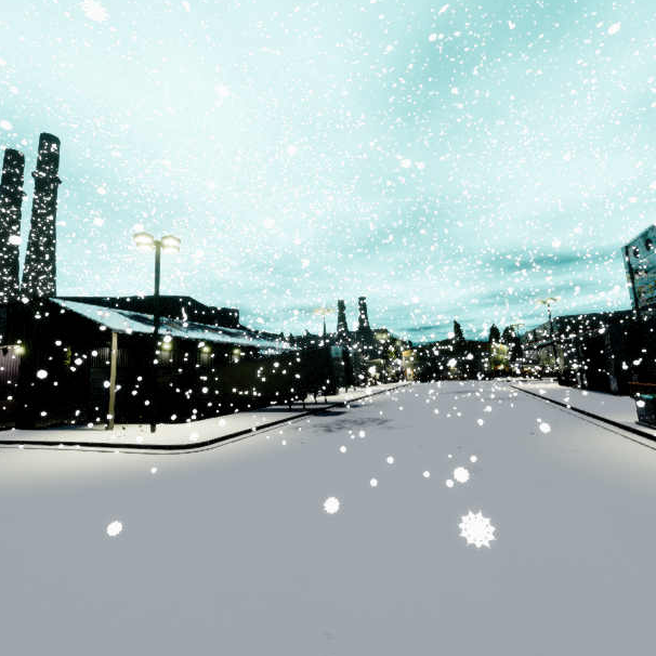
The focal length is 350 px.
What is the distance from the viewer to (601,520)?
5946 millimetres

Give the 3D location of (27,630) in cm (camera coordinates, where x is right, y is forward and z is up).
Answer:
(-334, 386, -337)

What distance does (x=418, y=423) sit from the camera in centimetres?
1760

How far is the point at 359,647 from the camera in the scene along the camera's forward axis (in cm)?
342

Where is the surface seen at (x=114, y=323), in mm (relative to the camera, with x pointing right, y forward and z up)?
(-12722, 20524, 233)

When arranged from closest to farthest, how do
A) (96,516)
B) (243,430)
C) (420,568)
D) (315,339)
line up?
(420,568)
(96,516)
(243,430)
(315,339)

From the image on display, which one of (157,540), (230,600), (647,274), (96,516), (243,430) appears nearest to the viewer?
(230,600)

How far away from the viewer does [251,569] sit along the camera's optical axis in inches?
192

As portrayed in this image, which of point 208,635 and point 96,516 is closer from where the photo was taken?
point 208,635

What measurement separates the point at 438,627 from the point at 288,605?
1681mm

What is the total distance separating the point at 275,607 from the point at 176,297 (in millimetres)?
31198

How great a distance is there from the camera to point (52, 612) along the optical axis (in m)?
4.16

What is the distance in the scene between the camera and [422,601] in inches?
159

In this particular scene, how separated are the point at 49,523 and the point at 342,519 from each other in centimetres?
583

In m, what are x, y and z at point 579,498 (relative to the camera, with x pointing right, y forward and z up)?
(4.99, 6.93, -3.40)

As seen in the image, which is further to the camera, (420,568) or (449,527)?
(449,527)

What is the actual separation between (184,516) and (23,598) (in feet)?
8.76

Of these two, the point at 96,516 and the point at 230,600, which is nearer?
the point at 230,600

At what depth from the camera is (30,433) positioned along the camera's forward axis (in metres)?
18.7

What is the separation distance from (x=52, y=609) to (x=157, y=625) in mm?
1489

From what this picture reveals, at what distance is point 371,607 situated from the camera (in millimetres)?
3975

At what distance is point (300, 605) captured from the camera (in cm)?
407

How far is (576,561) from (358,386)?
196 ft
